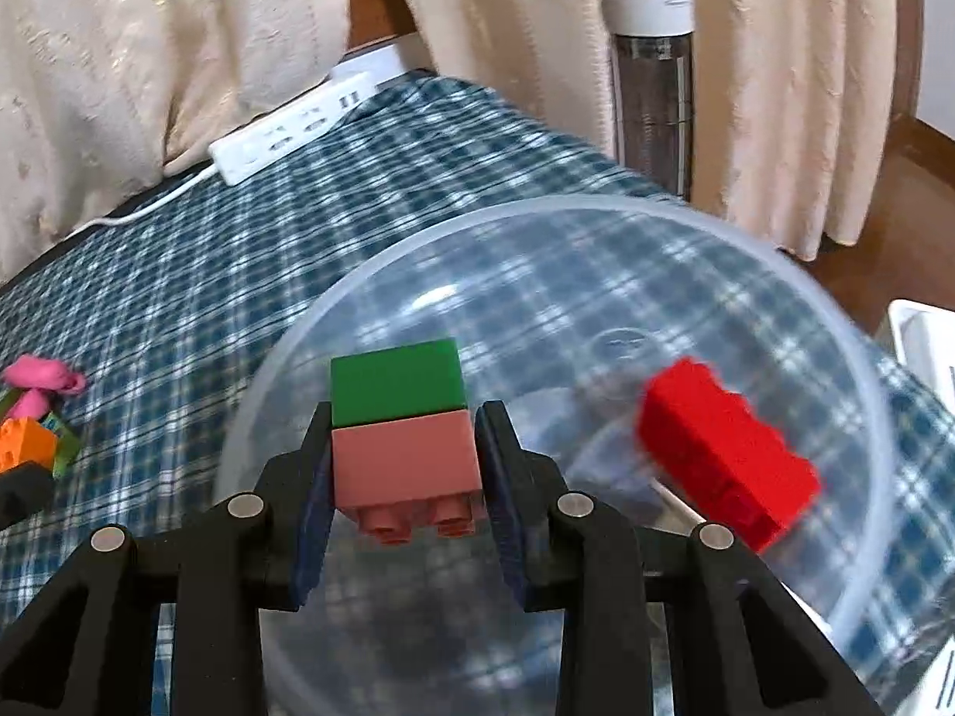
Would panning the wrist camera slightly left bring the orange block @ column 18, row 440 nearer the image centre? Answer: yes
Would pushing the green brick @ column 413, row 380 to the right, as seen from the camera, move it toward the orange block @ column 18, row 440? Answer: no
